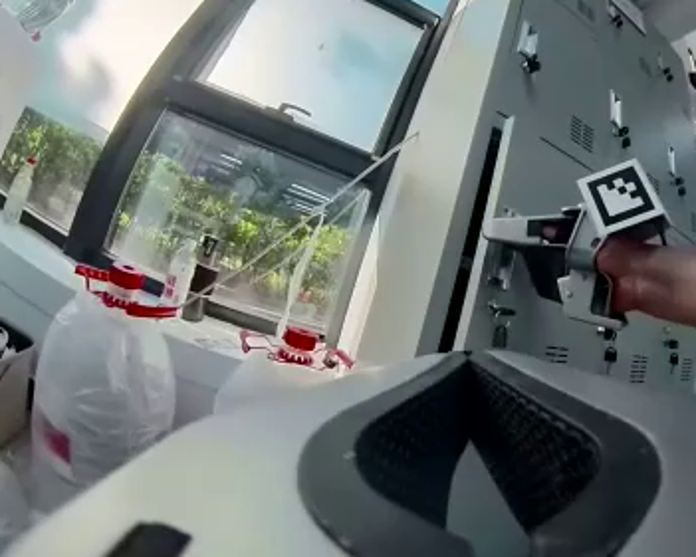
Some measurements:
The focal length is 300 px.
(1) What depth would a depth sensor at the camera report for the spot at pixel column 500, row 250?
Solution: Around 376 millimetres
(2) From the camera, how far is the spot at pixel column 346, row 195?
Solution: Around 1113 millimetres
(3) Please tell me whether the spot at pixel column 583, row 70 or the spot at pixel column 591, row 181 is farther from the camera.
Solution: The spot at pixel column 583, row 70
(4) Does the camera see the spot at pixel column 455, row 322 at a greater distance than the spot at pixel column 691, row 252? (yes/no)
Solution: Yes
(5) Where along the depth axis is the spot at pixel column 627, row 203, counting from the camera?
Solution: Around 181 millimetres
